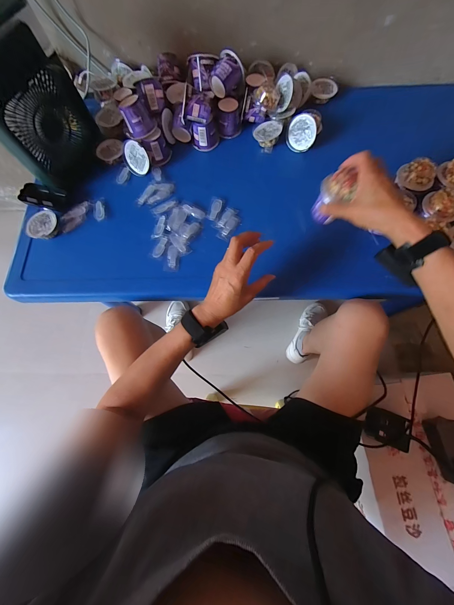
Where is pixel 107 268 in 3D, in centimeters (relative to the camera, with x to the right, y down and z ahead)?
(-30.9, -8.7, 61.9)

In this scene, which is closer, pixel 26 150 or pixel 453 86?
pixel 26 150

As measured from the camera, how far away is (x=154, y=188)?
1.846 feet

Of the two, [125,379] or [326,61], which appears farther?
[326,61]

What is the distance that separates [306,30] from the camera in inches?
21.67

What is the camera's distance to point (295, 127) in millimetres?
565

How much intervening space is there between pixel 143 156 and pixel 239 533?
0.676 metres

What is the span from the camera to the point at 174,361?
1.291 feet

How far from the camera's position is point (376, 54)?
1.938 ft

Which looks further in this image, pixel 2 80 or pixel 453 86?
pixel 453 86

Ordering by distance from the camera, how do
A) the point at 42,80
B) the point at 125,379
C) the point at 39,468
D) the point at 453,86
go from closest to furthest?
the point at 125,379 < the point at 42,80 < the point at 453,86 < the point at 39,468

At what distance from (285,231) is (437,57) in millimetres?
548

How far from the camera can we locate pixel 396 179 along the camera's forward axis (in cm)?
48.9

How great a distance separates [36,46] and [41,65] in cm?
2.5

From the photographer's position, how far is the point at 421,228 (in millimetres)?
294

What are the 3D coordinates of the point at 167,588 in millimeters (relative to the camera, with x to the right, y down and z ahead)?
(-40, 191, 160)

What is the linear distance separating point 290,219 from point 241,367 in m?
0.561

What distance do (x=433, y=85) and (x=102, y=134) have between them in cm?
88.8

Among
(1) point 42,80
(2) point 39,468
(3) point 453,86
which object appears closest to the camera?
(1) point 42,80

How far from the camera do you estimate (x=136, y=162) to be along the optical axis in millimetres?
569

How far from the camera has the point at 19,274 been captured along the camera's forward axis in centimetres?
51.4

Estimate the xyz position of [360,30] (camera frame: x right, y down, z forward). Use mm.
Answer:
(310, -630, 553)

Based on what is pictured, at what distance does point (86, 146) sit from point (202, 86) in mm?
312
